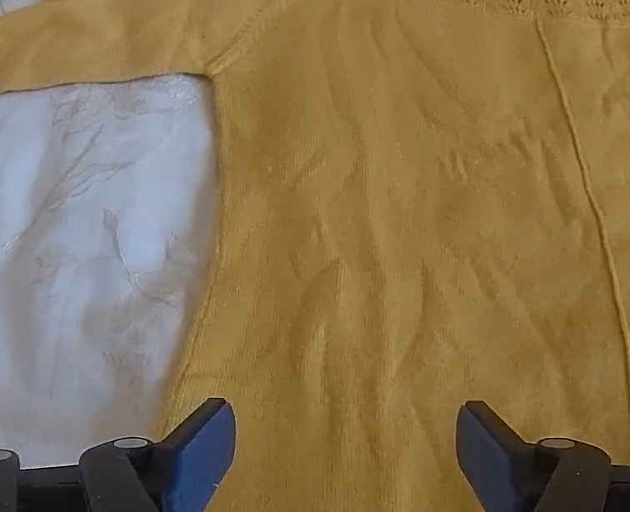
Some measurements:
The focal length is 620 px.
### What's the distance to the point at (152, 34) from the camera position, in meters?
0.380 meters

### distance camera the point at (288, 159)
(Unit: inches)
12.9 inches

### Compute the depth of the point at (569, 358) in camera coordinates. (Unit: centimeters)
26.3 centimeters

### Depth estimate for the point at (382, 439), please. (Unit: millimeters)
249 millimeters

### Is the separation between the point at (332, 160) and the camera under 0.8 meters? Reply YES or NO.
YES

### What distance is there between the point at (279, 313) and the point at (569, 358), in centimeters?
13.5 centimeters

